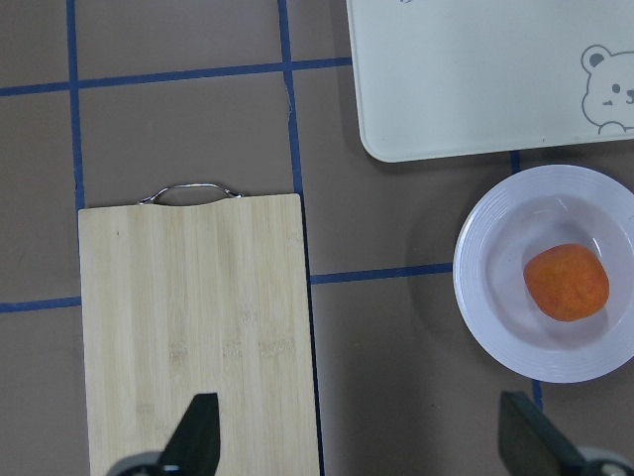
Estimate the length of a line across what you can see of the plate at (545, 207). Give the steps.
Real span ≈ 21.9 cm
Edges: (543, 167), (543, 380)
Span in pixels = 380 − 167 = 213 px
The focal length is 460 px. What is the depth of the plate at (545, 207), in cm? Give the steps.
Depth = focal length × real span / span in pixels = 460 × 21.9 / 213 = 47.3 cm
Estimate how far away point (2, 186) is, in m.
0.512
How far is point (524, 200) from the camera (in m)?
0.482
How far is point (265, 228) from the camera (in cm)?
49.4
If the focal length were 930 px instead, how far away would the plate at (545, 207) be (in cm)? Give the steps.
Depth = focal length × real span / span in pixels = 930 × 21.9 / 213 = 95.6 cm
